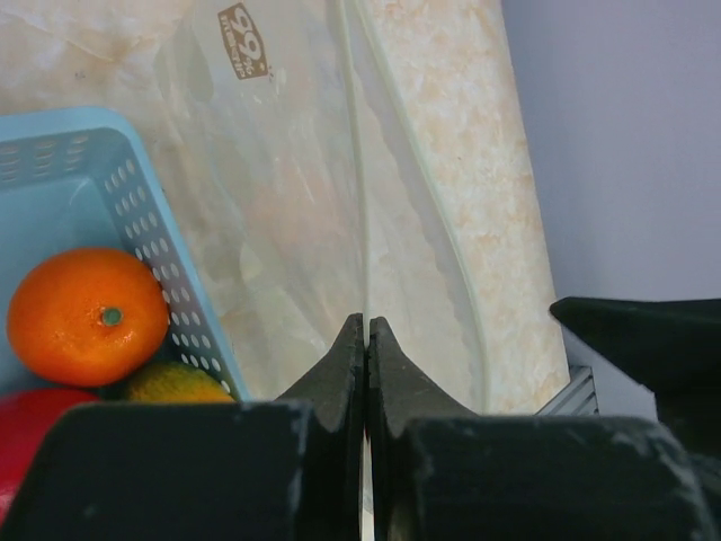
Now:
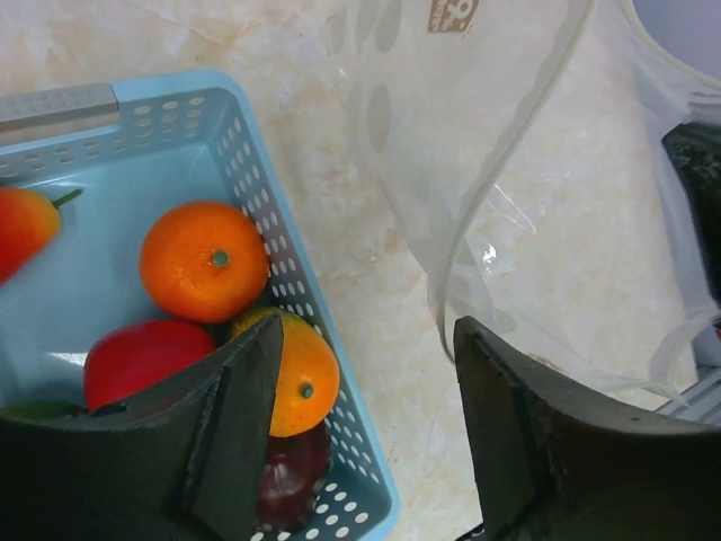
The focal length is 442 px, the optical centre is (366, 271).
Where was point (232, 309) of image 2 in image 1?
[127, 369]
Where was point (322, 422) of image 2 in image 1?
hidden
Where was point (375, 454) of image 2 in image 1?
hidden
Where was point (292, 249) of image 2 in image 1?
[195, 303]
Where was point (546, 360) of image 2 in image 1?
[447, 377]
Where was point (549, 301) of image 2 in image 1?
[448, 322]
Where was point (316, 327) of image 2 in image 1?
[223, 383]
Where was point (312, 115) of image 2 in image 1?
[214, 143]
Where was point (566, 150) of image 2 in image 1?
[463, 177]
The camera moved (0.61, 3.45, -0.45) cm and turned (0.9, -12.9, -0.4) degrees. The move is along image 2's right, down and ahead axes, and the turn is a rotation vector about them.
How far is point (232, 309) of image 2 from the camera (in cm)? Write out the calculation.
Same point in image 1: (127, 369)
Lens distortion: small
Without the rotation = (127, 369) rotated by (-0.9, 12.9, 0.4) degrees = (242, 366)
Parallax in y = 366 − 309 = 57 px
Pixels from centre = 366 − 271 = 95 px
Depth = (focal length × move down − pixels from centre × move ahead) ÷ parallax = (442 × 3.45 − 95 × (-0.45)) ÷ 57 = (1524.9 − (-42.75)) ÷ 57 = 1567.65 ÷ 57 = 27.5 cm
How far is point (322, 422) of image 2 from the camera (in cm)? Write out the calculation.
Same point in image 1: hidden, so can't triangulate
Depth ≈ 28.9 cm
